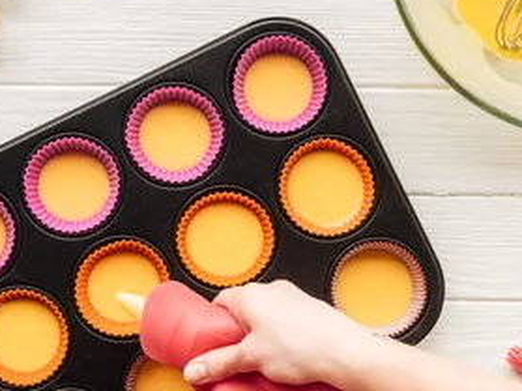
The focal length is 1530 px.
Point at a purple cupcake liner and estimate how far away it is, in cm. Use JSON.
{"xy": [281, 49], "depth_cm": 108.3}
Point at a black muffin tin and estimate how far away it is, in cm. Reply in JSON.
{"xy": [156, 229], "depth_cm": 107.5}
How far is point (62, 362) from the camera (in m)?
1.08
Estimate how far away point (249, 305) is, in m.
0.98
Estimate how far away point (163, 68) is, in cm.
107.3
